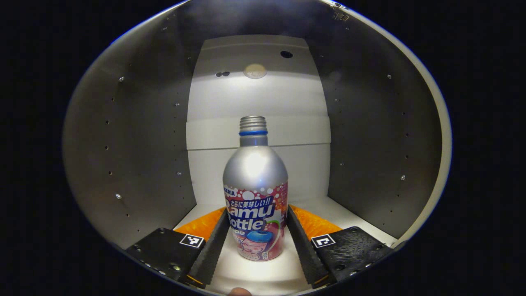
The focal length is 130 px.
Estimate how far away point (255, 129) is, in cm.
10.9
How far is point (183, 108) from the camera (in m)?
0.244
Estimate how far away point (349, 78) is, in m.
0.173
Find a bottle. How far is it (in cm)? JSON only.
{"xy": [254, 174], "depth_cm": 9.7}
